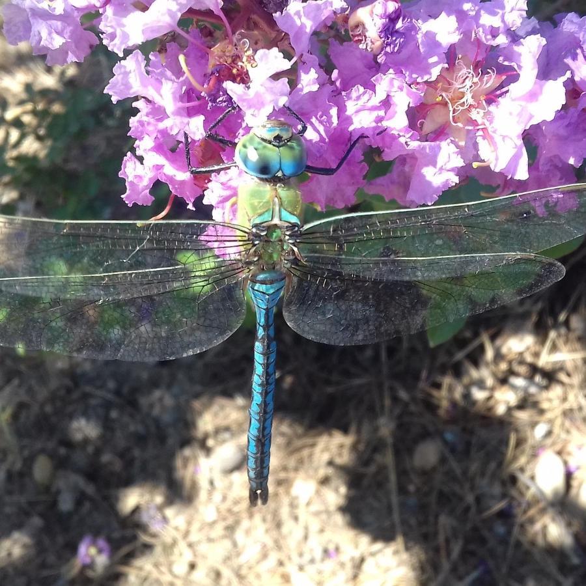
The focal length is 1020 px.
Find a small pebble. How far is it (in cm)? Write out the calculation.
Pixel: (551, 476)
Endpoints: (547, 450), (555, 501)
Size in the image = sqrt((555 - 547)^2 + (501 - 450)^2) = 52 px
Real size: about 2.1 cm
Depth = focal length * real size / size in the image = 1020 * 2.1 / 52 = 41.2 cm
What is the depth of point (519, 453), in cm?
42.1
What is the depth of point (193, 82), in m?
0.269
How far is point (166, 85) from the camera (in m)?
0.266
